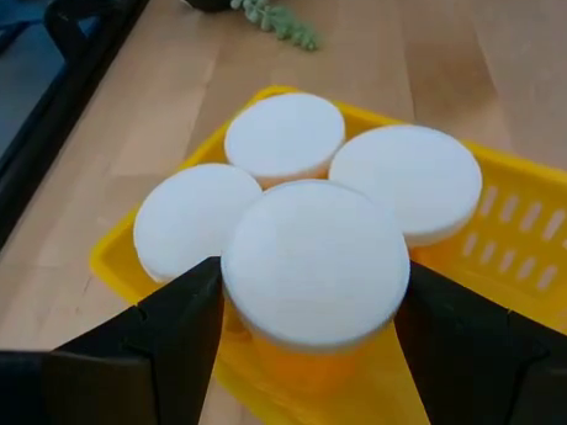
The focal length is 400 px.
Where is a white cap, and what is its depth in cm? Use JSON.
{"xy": [406, 164], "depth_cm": 12.5}
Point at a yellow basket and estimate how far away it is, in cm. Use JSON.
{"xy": [547, 253], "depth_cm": 14.0}
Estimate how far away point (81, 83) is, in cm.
31.3
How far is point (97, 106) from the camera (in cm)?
30.8
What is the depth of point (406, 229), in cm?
11.2
